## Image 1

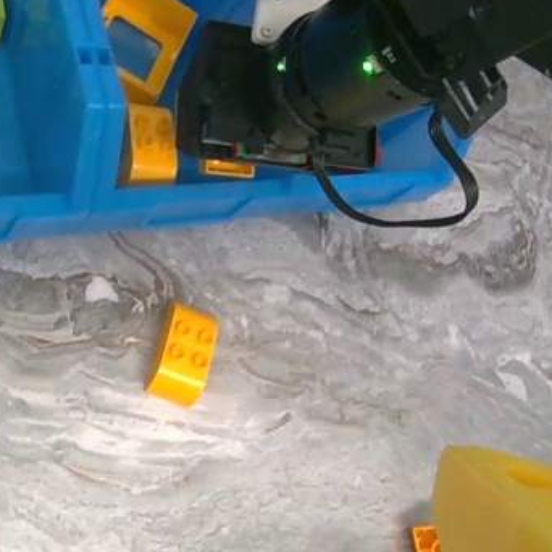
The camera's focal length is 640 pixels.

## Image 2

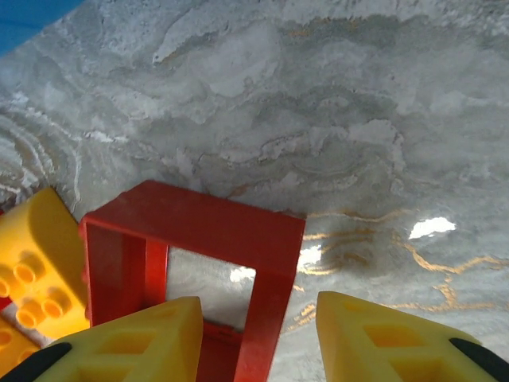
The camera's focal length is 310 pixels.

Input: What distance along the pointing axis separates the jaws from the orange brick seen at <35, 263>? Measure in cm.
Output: 1.9 cm or so.
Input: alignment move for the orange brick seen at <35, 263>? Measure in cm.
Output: I'd say 8.0 cm to the left and 0.2 cm up.
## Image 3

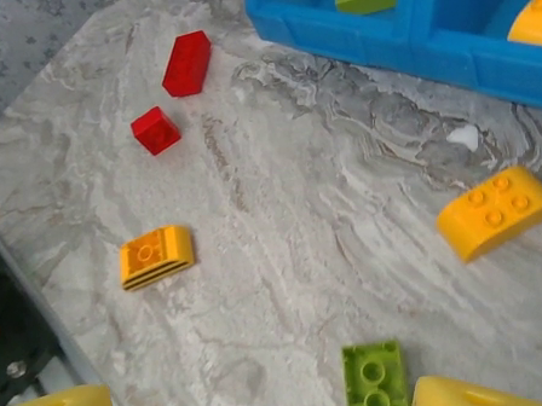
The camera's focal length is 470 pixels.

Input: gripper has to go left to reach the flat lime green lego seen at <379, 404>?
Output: no
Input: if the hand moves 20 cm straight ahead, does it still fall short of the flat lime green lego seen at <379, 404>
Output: no
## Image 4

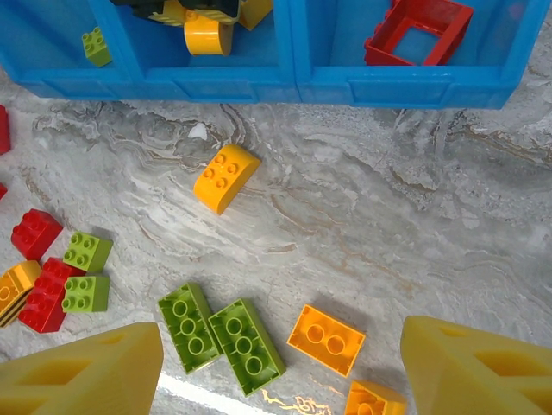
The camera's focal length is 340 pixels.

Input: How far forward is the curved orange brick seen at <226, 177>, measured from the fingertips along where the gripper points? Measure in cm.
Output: 20.9 cm in the pointing direction.
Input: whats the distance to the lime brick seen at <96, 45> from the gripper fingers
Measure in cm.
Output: approx 41.2 cm
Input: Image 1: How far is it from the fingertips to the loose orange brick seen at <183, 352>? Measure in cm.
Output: 29.8 cm away.
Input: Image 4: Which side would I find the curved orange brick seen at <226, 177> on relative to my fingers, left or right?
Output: Should be left.
